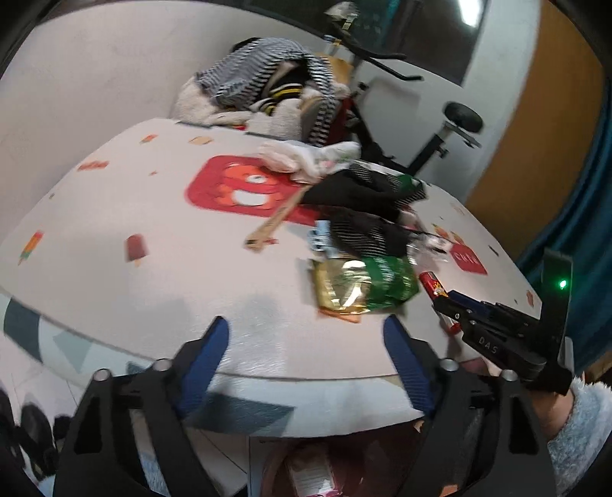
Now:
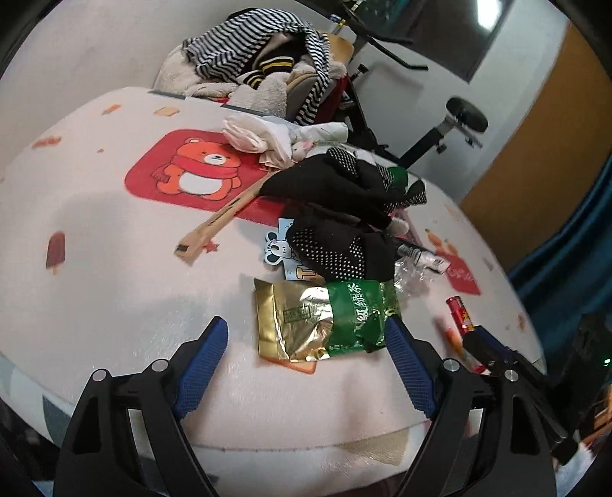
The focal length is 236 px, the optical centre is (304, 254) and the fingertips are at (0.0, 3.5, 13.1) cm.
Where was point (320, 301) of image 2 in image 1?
[358, 269]
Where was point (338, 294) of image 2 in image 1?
[368, 265]
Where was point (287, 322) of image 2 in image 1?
[335, 285]
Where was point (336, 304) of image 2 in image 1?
[369, 271]
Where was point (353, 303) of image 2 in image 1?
[380, 271]
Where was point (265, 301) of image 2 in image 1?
[318, 273]
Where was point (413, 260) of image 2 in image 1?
[422, 243]
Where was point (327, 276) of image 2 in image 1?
[358, 255]
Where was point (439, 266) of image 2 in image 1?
[444, 246]
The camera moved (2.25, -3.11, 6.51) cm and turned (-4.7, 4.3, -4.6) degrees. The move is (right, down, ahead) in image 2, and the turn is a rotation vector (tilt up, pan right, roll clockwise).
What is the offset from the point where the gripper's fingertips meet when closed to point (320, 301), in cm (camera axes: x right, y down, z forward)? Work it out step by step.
In image 1: (358, 269)
Lens distortion: small
Without the rotation = (358, 269) rotated by (4.7, -4.3, 4.6) degrees = (339, 253)
Parallax in y = 253 - 301 = -48 px
Pixels from centre = 253 - 254 = -1 px
Depth = (focal length × move down - pixels from centre × move ahead) / parallax = (236 × (-3.11) - (-1) × 6.51) / (-48) = (-733.96 - (-6.51)) / (-48) = -727.45 / (-48) = 15.2 cm
Right of the camera = (x - centre x) × depth / focal length = (320 - 304) × 15.2 / 236 = 1.0 cm
Down from the camera = (y - centre y) × depth / focal length = (301 - 254) × 15.2 / 236 = 3.0 cm
From the fingertips = (right, down, depth) - fingertips = (1.0, 3.0, 15.2) - (0.0, 3.5, 13.1) = (1.0, -0.5, 2.1) cm
Is that point where the fingertips would close? no
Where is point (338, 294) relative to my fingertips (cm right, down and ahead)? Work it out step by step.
In image 1: (368, 265)
Lens distortion: small
Without the rotation = (368, 265) rotated by (4.7, -4.3, 4.6) degrees = (349, 250)
Parallax in y = 250 - 294 = -44 px
Pixels from centre = 250 - 254 = -4 px
Depth = (focal length × move down - pixels from centre × move ahead) / parallax = (236 × (-3.11) - (-4) × 6.51) / (-44) = (-733.96 - (-26.04)) / (-44) = -707.92 / (-44) = 16.1 cm
Right of the camera = (x - centre x) × depth / focal length = (338 - 304) × 16.1 / 236 = 2.3 cm
Down from the camera = (y - centre y) × depth / focal length = (294 - 254) × 16.1 / 236 = 2.7 cm
From the fingertips = (right, down, depth) - fingertips = (2.3, 2.7, 16.1) - (0.0, 3.5, 13.1) = (2.3, -0.8, 3.0) cm
Is that point where the fingertips would close? no
